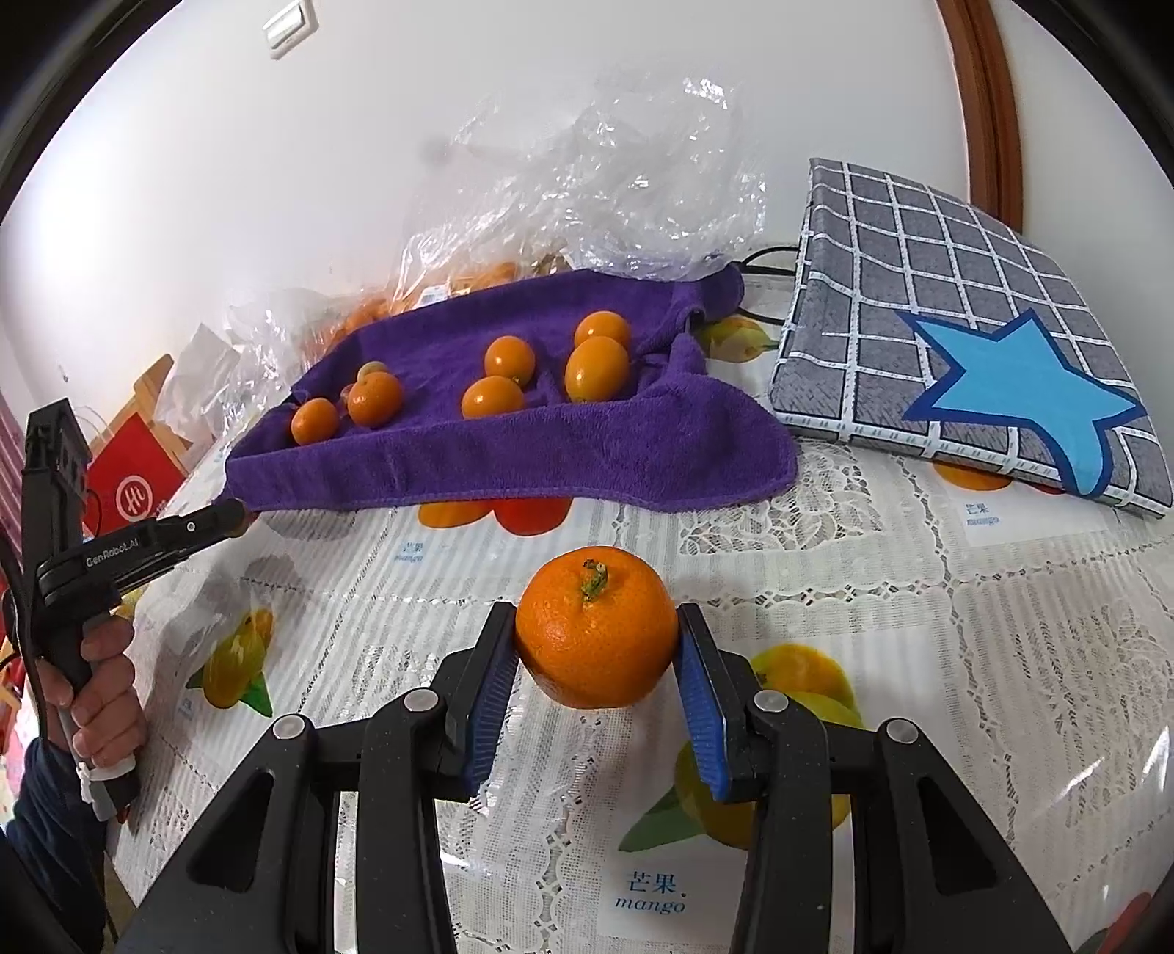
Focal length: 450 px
| estimated width of the orange (centimeters) | 4.0 |
| closer: the orange or the towel | orange |
| depth of the blue star (centimeters) | 18.1 |
| real distance the towel at x=514, y=456 to the orange at x=596, y=633 (centimeters) | 11.2 |
